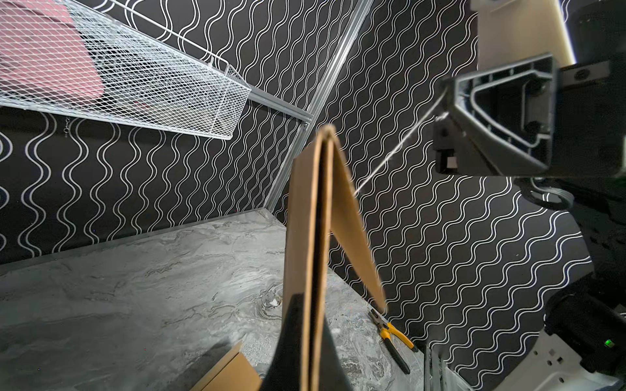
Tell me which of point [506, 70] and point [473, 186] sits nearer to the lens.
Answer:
point [506, 70]
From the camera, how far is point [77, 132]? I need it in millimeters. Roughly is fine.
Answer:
368 mm
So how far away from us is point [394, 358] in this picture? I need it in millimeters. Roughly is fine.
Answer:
593 mm
